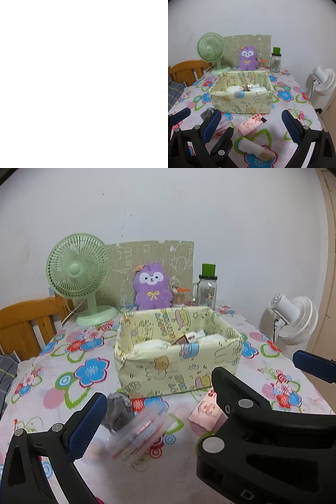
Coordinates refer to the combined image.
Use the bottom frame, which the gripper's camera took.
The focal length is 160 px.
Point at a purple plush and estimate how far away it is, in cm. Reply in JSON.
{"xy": [152, 287], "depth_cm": 54.1}
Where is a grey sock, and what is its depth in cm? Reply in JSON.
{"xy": [117, 410], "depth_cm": 19.2}
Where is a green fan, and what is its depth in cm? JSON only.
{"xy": [77, 272], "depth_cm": 36.2}
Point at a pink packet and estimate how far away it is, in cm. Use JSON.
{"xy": [207, 413], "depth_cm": 21.9}
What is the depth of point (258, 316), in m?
0.81
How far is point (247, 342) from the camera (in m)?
0.41
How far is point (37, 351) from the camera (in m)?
0.67
